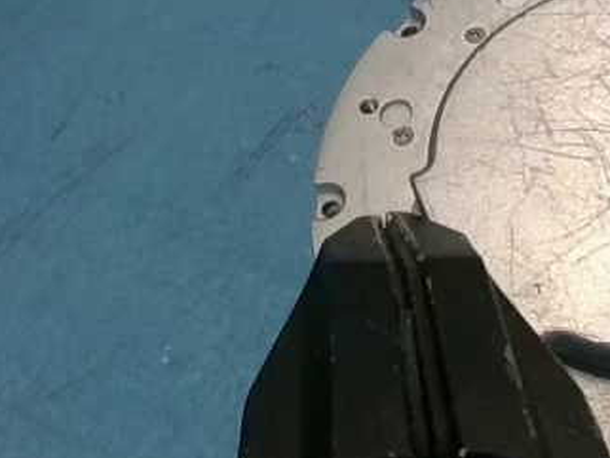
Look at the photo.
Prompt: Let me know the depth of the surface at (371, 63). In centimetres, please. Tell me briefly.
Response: From the viewpoint of this photo, the surface at (371, 63) is 13.6cm away.

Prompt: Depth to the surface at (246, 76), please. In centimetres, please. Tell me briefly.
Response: The range from the camera to the surface at (246, 76) is 19.4cm.

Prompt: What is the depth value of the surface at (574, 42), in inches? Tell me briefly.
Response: The range from the camera to the surface at (574, 42) is 4.9in.

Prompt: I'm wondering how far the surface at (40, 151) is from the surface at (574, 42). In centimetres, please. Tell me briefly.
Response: The segment joining the surface at (574, 42) and the surface at (40, 151) has a length of 13.5cm.

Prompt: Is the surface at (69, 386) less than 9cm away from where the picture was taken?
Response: No

